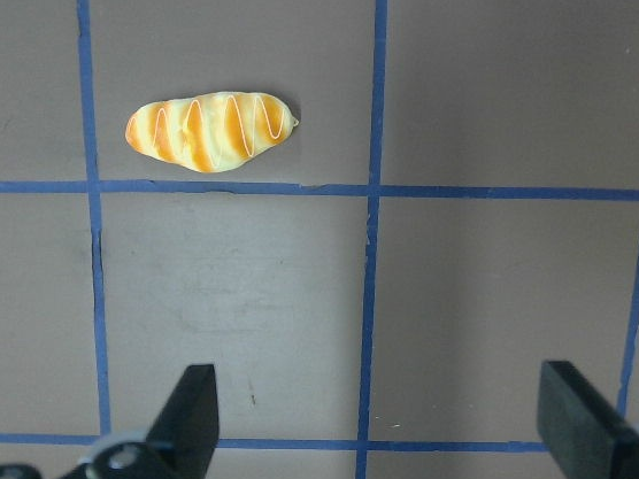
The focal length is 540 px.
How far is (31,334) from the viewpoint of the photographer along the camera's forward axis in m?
0.492

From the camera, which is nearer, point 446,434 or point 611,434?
point 611,434

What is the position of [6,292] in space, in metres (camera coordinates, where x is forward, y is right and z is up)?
(0.485, -0.277, -0.047)

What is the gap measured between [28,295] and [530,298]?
0.446 m

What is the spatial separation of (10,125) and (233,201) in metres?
0.195

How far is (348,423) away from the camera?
1.637ft

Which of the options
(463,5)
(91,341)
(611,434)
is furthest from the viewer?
(91,341)

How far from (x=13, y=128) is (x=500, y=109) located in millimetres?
406

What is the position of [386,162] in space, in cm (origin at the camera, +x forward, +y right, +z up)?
(45.4, 5.7, 6.5)

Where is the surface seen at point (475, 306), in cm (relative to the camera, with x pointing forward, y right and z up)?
(47.4, 13.9, -5.9)

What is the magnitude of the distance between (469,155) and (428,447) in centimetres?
27.3

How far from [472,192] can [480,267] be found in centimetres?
6.6

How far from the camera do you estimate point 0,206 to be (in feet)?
1.545

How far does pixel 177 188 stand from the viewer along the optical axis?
1.520 feet

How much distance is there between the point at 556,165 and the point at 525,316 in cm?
13.5

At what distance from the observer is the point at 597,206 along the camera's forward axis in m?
0.454

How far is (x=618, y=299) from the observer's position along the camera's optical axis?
1.538ft

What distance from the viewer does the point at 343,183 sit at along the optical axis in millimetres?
458

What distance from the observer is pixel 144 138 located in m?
0.430

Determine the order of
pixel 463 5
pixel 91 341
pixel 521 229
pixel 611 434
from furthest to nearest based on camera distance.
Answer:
pixel 91 341 > pixel 521 229 > pixel 463 5 > pixel 611 434

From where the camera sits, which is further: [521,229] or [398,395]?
[398,395]

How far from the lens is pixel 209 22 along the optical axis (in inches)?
17.23
